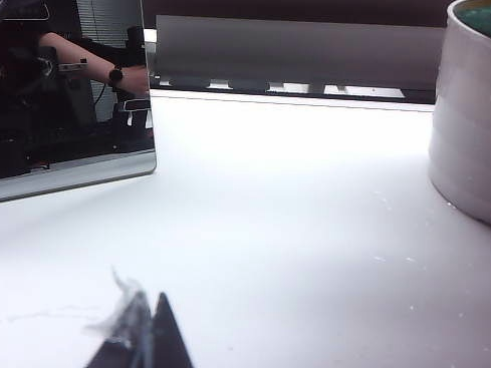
**From the fingertips, how far forward (along the gripper axis) is the white pot seen at x=471, y=117, in millimetres? Just the number.**
208

**Do we move right or left to line up with the white pot seen at x=471, y=117?**
right

